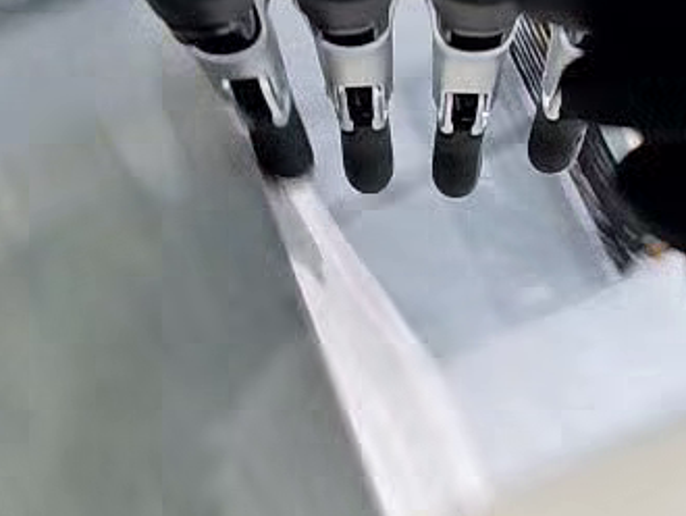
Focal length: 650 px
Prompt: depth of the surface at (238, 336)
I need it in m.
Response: 0.116 meters

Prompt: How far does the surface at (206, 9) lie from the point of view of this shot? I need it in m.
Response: 0.097 meters

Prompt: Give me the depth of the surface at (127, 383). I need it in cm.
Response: 11.9 centimeters

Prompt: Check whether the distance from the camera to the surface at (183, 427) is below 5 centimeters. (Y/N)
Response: N

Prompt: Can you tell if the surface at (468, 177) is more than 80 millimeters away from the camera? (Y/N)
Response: Y

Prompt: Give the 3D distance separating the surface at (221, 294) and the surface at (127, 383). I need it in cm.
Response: 2.2 centimeters

